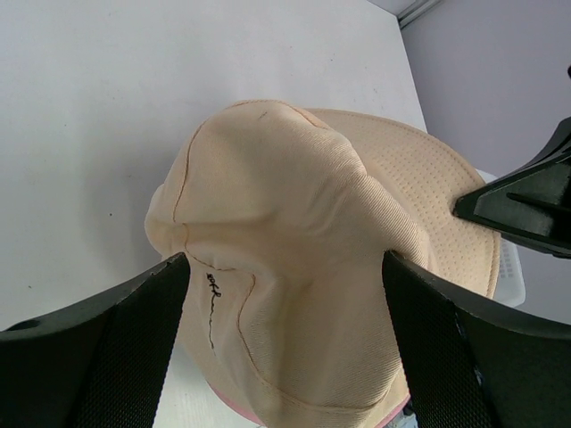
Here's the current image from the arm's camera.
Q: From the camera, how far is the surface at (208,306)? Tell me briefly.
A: Seen from the camera, the surface at (208,306) lies at a depth of 7.6 in.
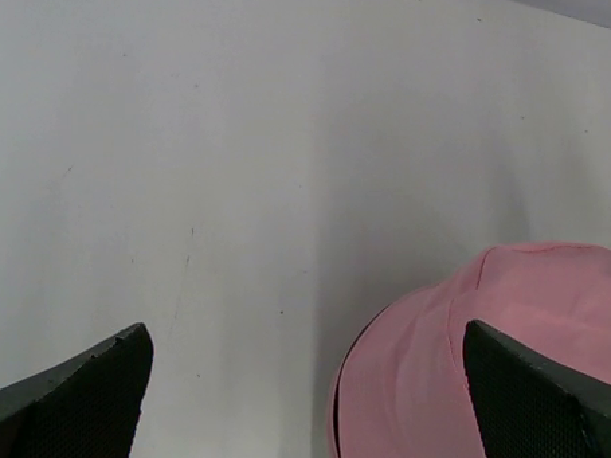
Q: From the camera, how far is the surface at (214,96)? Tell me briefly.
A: Seen from the camera, the surface at (214,96) lies at a depth of 20.3 in.
